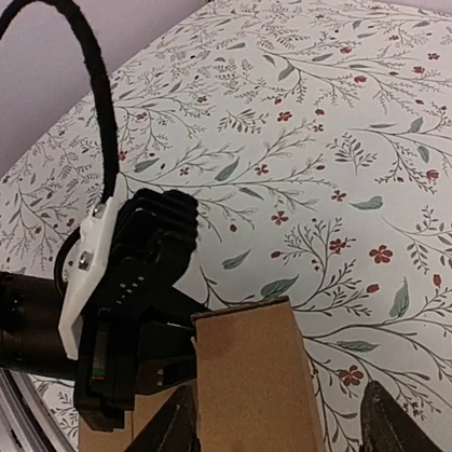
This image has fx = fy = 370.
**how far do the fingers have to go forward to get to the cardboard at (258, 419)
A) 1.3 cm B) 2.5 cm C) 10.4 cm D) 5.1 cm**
B

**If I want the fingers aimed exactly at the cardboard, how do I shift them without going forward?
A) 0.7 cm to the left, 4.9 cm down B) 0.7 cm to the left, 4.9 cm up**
A

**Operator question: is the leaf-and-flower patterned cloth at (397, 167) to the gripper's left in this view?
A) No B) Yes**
A

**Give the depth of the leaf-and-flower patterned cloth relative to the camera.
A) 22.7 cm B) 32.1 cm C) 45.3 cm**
B

